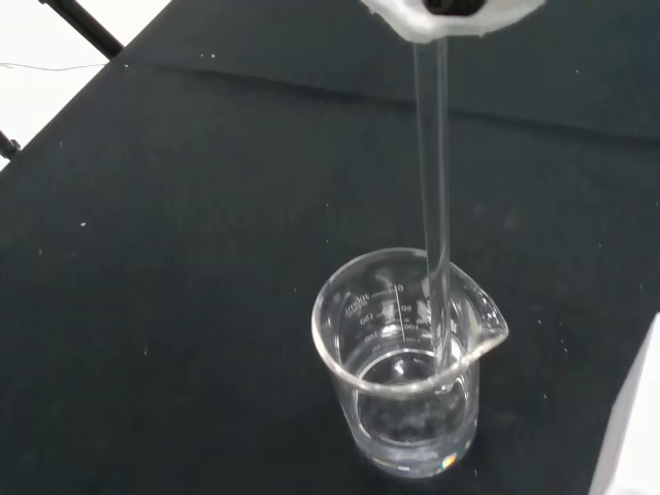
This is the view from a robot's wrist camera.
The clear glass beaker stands 9.7cm high.
